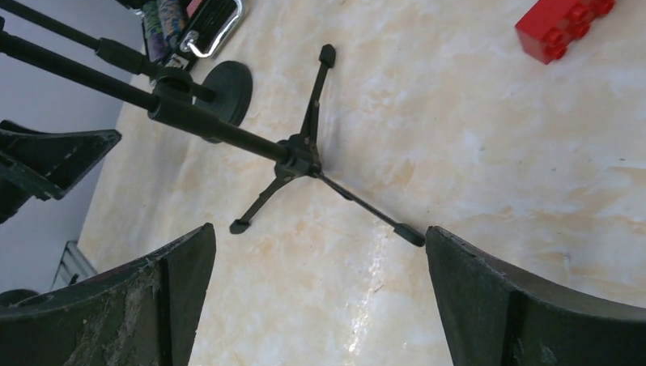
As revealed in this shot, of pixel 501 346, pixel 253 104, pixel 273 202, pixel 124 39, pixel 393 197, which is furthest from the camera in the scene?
pixel 124 39

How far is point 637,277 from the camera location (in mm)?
170

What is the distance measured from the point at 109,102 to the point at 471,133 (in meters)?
0.769

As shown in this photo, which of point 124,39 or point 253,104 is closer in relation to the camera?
point 253,104

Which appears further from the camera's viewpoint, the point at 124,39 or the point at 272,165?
the point at 124,39

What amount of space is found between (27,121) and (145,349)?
78.1 cm

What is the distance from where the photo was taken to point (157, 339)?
0.097m

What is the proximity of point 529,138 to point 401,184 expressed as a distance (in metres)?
0.091

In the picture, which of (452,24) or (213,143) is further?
(213,143)

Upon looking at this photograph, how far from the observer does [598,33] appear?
0.204 meters

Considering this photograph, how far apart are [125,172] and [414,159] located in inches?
21.94

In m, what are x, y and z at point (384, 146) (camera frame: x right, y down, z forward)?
(0.050, -0.029, 0.286)

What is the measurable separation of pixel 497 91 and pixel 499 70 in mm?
16

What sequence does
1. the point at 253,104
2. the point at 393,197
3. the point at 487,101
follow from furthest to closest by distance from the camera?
the point at 253,104 → the point at 393,197 → the point at 487,101

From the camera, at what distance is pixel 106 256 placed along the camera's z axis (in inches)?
23.70

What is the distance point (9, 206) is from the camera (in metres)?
0.372

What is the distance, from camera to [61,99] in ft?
2.268

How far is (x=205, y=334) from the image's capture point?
382mm

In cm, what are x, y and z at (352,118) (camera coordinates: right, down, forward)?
(2.7, -5.8, 31.4)

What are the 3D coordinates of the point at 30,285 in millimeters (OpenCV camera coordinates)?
(-594, 208, 714)

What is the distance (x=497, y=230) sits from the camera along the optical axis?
217 mm

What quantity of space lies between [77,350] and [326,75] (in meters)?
0.319

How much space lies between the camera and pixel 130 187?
0.600 meters
